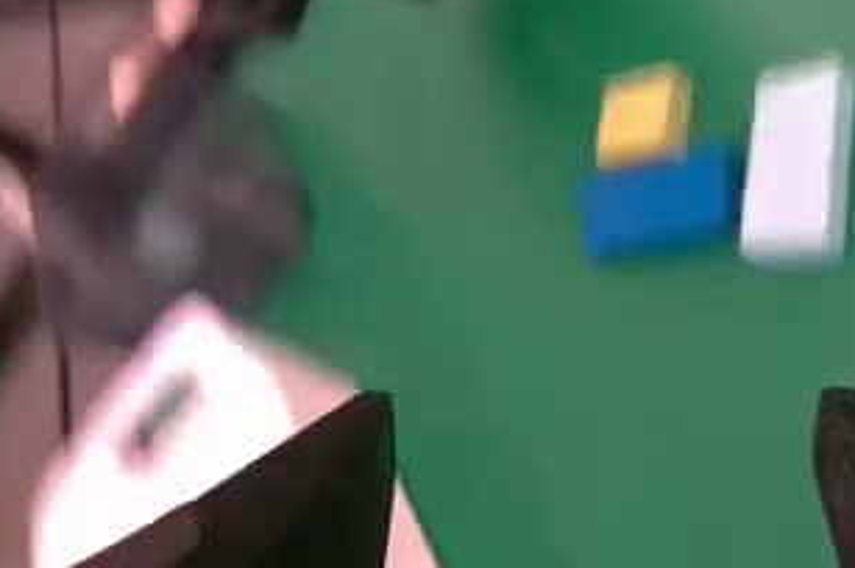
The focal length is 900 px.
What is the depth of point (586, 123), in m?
0.369
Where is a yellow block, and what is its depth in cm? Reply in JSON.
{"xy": [641, 129], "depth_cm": 32.8}
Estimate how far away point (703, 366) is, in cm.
29.6
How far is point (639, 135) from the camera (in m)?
0.327
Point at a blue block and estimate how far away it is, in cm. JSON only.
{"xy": [661, 207], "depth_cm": 31.1}
